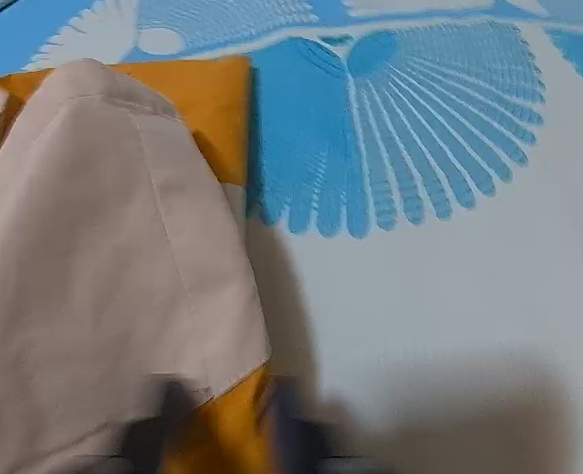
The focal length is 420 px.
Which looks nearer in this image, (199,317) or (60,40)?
(199,317)

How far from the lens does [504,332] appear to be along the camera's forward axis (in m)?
0.171

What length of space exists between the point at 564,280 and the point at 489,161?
0.243 ft

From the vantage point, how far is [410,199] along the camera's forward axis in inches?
8.15

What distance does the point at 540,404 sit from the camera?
15.4 centimetres

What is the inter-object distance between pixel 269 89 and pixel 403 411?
0.196 meters

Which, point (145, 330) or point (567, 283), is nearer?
point (145, 330)

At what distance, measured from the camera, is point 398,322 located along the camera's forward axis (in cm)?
17.9

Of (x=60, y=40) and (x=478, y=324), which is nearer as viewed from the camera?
(x=478, y=324)

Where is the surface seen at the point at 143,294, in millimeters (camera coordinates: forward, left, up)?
(141, 51, -20)

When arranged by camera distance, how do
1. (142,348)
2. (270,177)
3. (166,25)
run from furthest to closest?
(166,25) → (270,177) → (142,348)

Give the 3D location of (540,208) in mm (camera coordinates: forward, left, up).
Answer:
(197, -132, 17)

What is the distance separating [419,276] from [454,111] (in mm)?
108

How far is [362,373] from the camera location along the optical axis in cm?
17.1

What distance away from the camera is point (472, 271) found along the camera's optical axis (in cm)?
18.6

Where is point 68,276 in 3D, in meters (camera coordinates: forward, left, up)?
(0.132, 0.077, -0.013)

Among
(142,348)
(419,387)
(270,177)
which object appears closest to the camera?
(142,348)

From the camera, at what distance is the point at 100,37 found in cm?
31.9

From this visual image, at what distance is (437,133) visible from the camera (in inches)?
8.84

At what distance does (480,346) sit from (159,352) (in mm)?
134

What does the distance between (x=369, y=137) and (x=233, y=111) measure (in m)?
0.076

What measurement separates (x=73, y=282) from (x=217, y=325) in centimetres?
5.3

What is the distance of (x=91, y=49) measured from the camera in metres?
0.311
